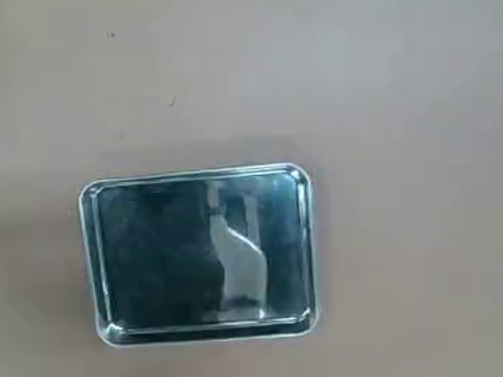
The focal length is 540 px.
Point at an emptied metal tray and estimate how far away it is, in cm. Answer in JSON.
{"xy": [201, 255], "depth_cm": 62.8}
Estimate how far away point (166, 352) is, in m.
0.659
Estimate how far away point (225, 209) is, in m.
0.618
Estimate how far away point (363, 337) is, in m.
0.644
